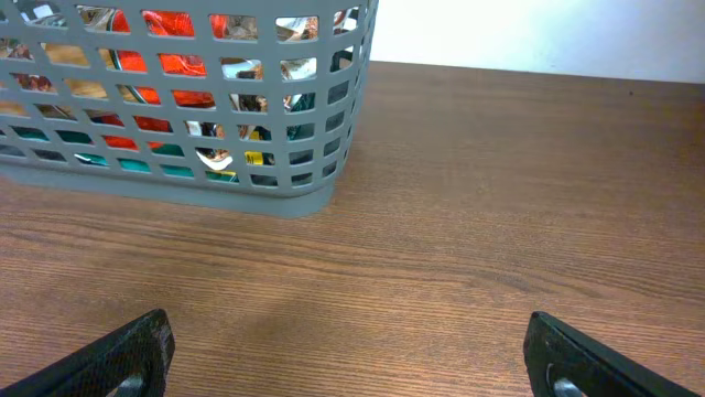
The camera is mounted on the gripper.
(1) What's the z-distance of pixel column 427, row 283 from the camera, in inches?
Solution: 10.7
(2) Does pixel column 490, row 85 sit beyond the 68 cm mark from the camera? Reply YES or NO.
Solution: NO
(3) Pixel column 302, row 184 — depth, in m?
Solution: 0.281
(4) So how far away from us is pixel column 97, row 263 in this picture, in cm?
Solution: 27.6
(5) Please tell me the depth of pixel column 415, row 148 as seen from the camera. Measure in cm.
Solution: 40.5
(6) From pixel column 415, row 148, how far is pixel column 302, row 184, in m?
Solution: 0.173
